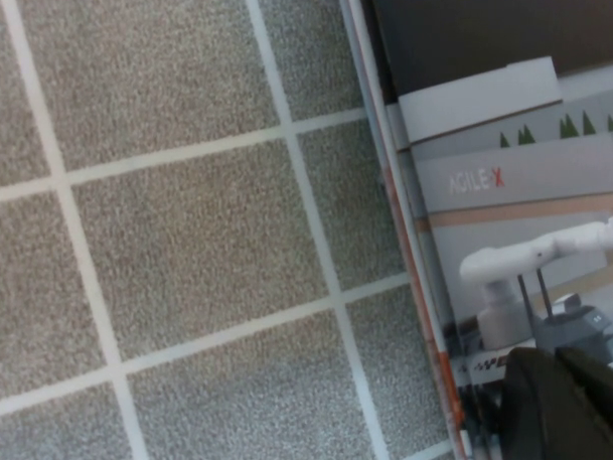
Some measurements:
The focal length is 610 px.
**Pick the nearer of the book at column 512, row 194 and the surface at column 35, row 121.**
surface at column 35, row 121

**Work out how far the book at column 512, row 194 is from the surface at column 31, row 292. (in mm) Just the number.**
101

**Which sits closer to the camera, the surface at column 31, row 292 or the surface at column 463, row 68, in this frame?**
surface at column 31, row 292

